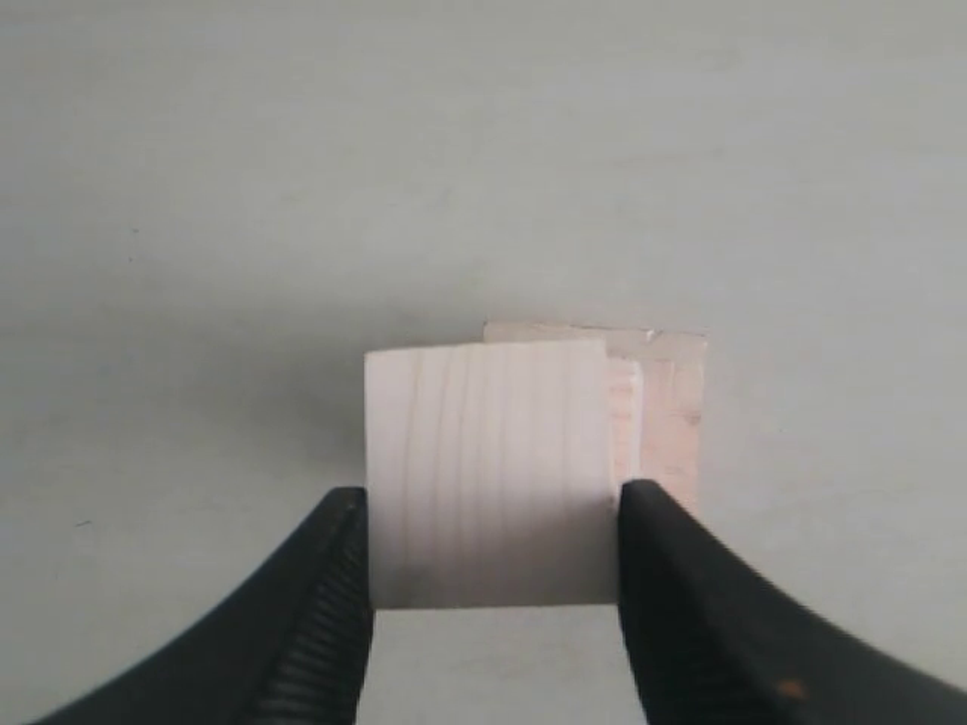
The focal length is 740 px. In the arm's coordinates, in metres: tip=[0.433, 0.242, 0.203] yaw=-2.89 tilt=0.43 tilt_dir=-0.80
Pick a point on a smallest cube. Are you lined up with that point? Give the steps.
Smallest cube: at (484, 438)
Where the gripper would land: (491, 542)
Offset right in the image ~ 0.000 m
Offset up in the image ~ 0.016 m
Image right, in the arm's axes = (cos(yaw), sin(yaw)) = (cos(-2.89), sin(-2.89)) = (-0.969, -0.249)
Image up, in the arm's axes = (-sin(yaw), cos(yaw)) = (0.249, -0.969)
Move = offset right * image right + offset up * image up = 0.000 * (-0.969, -0.249) + 0.016 * (0.249, -0.969) = (0.004, -0.016) m
Target = tip + move = (0.433, 0.242) + (0.004, -0.016) = (0.437, 0.226) m
Length of the move = sqrt(0.004**2 + (-0.016)**2) = 0.016 m
Lined up (within 0.02 m)? 0.016 < 0.02, so yes
